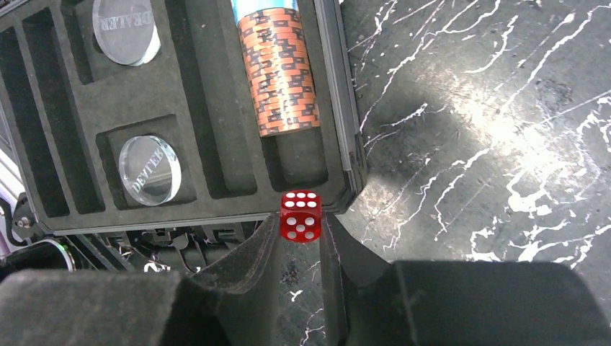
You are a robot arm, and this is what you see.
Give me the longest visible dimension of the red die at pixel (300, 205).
2.4 centimetres

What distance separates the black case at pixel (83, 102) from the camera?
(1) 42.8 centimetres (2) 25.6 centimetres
2

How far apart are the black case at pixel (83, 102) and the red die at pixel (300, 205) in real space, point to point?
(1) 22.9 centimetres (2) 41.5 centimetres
1

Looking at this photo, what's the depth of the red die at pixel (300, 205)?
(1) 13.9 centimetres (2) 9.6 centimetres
1

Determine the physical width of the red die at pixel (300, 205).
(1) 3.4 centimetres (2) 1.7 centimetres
2

